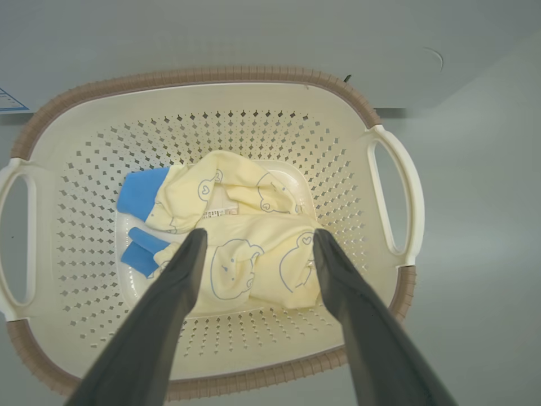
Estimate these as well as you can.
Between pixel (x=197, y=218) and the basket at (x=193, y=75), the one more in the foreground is the basket at (x=193, y=75).
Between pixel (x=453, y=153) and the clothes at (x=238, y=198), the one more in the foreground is the clothes at (x=238, y=198).
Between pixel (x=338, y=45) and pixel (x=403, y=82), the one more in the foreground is pixel (x=338, y=45).
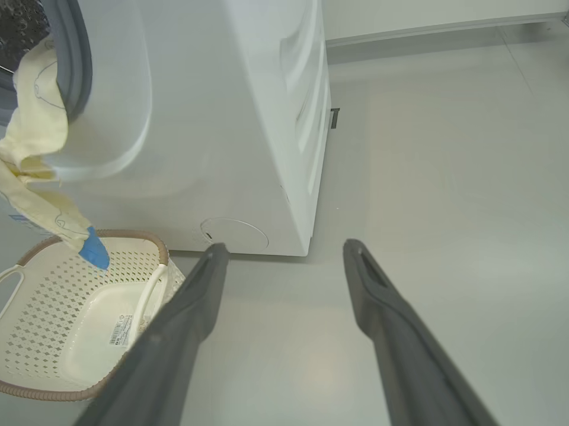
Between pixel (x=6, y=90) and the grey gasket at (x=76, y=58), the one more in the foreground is the grey gasket at (x=76, y=58).
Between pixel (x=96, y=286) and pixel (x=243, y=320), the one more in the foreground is pixel (x=243, y=320).
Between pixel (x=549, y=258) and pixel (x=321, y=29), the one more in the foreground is pixel (x=549, y=258).
